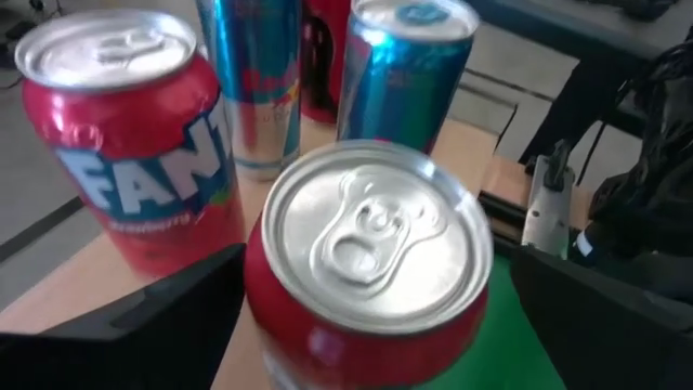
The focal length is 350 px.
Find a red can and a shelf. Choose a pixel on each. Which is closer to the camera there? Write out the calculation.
Red can: at (123, 163), depth: about 11.8 cm
Shelf: at (108, 270), depth: about 19.1 cm
Compare the depths: 11.8 < 19.1
Closer: red can
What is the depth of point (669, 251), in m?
0.300
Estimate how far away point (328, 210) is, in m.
0.093
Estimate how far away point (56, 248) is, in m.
1.252
